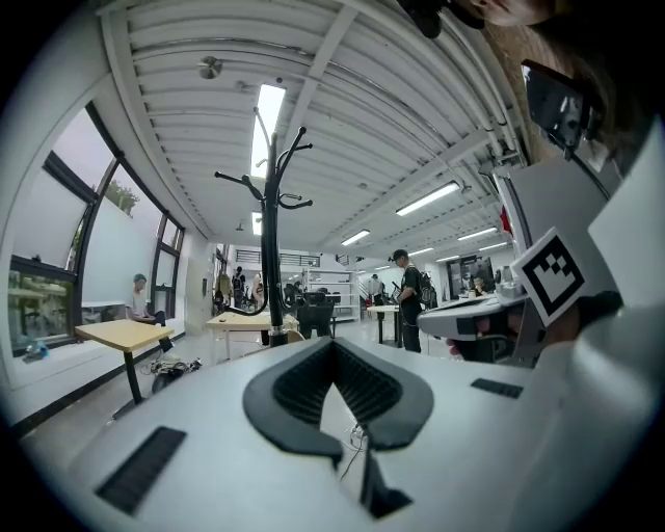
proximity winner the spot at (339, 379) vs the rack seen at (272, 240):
The spot at (339, 379)
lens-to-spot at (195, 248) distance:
327 cm
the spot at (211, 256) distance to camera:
399 cm
